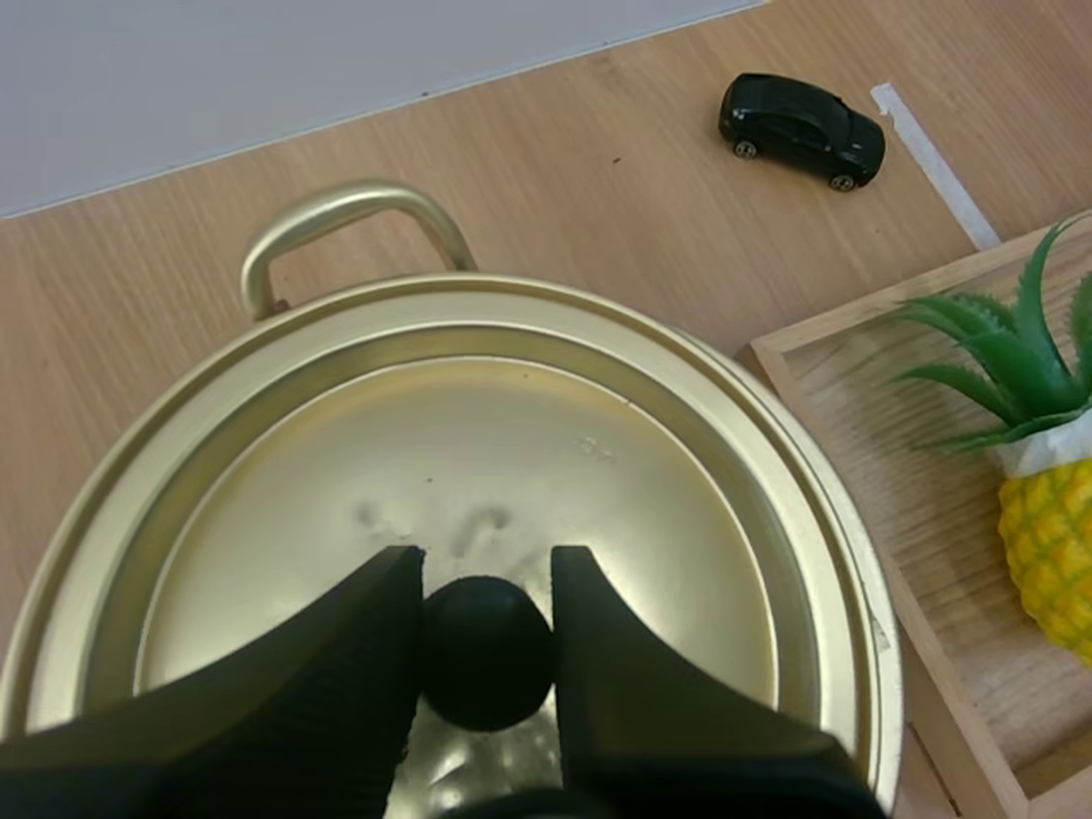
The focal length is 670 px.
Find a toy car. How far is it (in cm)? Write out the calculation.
Location: (782, 118)
Endpoints: (724, 103), (882, 157)
Apparent span = sqrt((882 - 724)^2 + (157 - 103)^2) = 167 px
Physical span: about 6.7 cm
Depth = focal length * physical span / apparent span = 670 * 6.7 / 167 = 26.9 cm
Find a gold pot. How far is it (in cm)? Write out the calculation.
Location: (471, 417)
Endpoints: (112, 451), (853, 511)
Apparent span = sqrt((853 - 112)^2 + (511 - 451)^2) = 743 px
Physical span: about 16.7 cm
Depth = focal length * physical span / apparent span = 670 * 16.7 / 743 = 15.1 cm
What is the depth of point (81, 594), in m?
0.134
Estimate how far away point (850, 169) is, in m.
0.261
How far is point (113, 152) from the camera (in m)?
0.243
